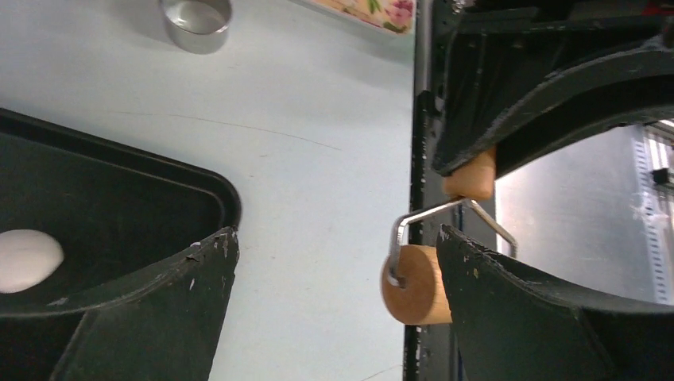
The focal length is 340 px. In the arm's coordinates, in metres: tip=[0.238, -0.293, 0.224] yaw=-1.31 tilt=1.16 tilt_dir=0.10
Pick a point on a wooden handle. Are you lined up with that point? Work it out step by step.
Wooden handle: pixel (417, 305)
Spot straight below the gripper: (264, 261)
Offset right in the image ≈ 0.046 m
Offset up in the image ≈ -0.031 m
Image right, in the arm's axes = (cos(yaw), sin(yaw)) = (cos(-1.31), sin(-1.31)) = (0.258, -0.966)
Image up, in the arm's axes = (-sin(yaw), cos(yaw)) = (0.966, 0.258)
Move = offset right × image right + offset up × image up = 0.046 × (0.258, -0.966) + (-0.031) × (0.966, 0.258) = (-0.018, -0.052) m
Target = tip + move = (0.238, -0.293) + (-0.018, -0.052) = (0.220, -0.345) m
Length of the move = √((-0.018)² + (-0.052)²) = 0.055 m
Lined up (within 0.02 m)? 0.055 ≥ 0.02, so no
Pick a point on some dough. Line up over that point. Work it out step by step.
Dough: pixel (31, 252)
Spot straight below the gripper: (264, 261)
Offset right in the image ≈ -0.178 m
Offset up in the image ≈ 0.002 m
Image right, in the arm's axes = (cos(yaw), sin(yaw)) = (cos(-1.31), sin(-1.31)) = (0.258, -0.966)
Image up, in the arm's axes = (-sin(yaw), cos(yaw)) = (0.966, 0.258)
Move = offset right × image right + offset up × image up = -0.178 × (0.258, -0.966) + 0.002 × (0.966, 0.258) = (-0.044, 0.172) m
Target = tip + move = (0.238, -0.293) + (-0.044, 0.172) = (0.194, -0.121) m
Length of the move = √((-0.044)² + 0.172²) = 0.178 m
Lined up before moving (within 0.02 m)? 0.178 ≥ 0.02, so no
